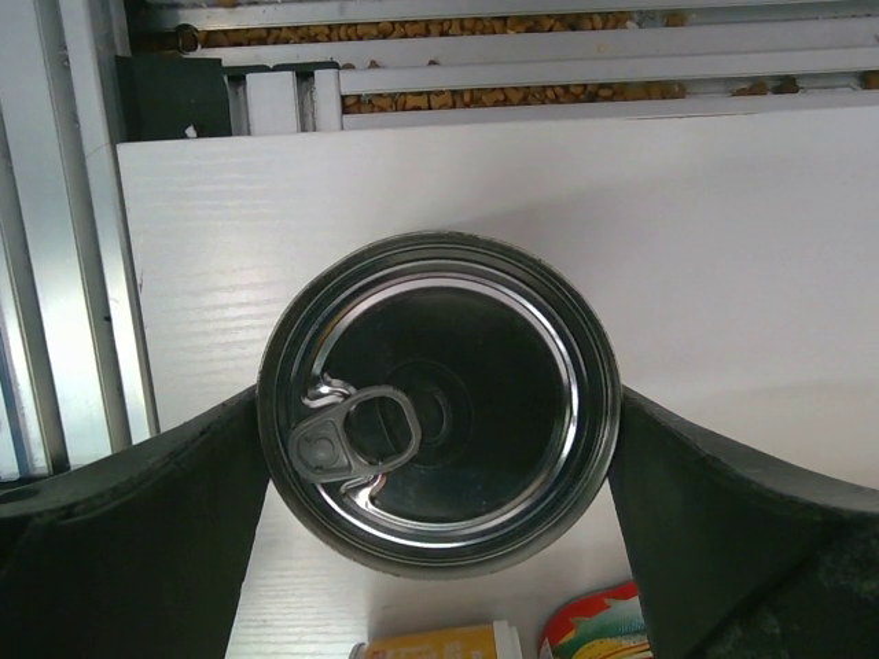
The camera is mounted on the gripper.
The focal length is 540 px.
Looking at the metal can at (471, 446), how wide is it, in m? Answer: 0.085 m
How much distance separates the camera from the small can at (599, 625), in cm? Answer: 23.7 cm
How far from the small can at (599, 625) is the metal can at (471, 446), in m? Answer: 0.162 m
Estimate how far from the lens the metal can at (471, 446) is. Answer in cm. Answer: 12.9 cm
